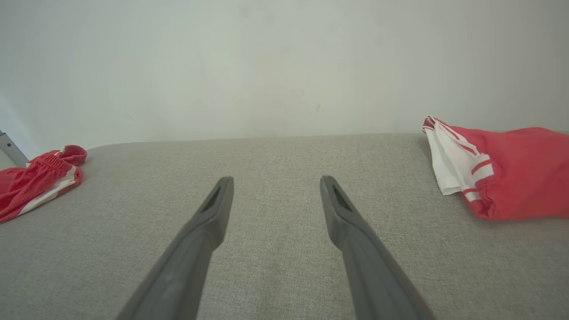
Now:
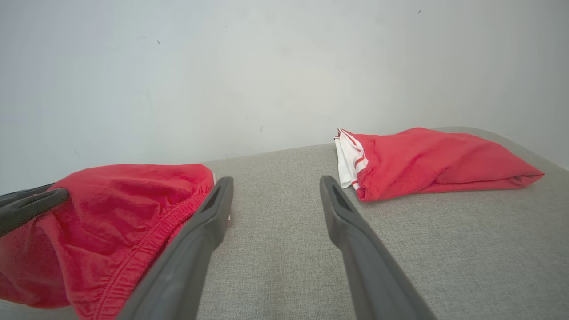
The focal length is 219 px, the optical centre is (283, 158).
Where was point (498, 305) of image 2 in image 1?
out of view
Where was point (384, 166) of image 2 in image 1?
[512, 176]
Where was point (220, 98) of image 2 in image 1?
[278, 68]
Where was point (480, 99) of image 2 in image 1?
out of view
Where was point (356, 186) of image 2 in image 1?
[472, 196]
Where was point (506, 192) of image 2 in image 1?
out of view
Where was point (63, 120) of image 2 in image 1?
[116, 78]
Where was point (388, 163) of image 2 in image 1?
[519, 172]
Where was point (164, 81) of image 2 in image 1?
[220, 43]
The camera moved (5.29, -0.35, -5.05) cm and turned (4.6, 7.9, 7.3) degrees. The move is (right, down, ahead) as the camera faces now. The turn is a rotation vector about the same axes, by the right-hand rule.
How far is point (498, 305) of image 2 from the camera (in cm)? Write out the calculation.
Same point in image 1: out of view, so can't triangulate
Depth ≈ 14.0 cm
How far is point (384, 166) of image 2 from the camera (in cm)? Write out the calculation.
Same point in image 1: (512, 176)
Lens distortion: too large to triangulate
Depth ≈ 24.7 cm
